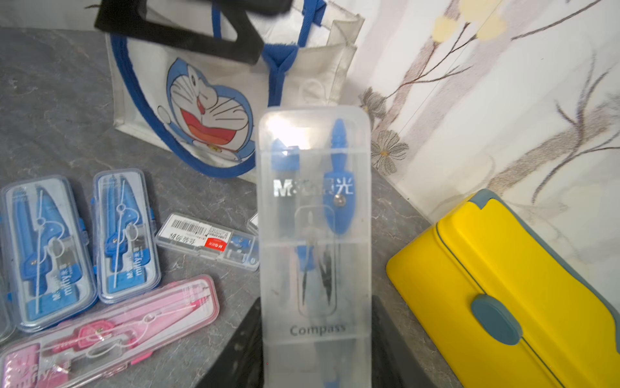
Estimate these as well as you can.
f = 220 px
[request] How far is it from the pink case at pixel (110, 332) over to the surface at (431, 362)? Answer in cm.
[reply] about 38.1 cm
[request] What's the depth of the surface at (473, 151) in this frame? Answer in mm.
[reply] about 410 mm
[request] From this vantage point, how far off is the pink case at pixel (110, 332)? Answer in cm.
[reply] about 20.2 cm
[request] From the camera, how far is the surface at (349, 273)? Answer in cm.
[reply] about 7.9 cm
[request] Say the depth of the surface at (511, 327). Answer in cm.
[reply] about 22.2 cm
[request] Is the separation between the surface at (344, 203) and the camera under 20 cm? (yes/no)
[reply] yes
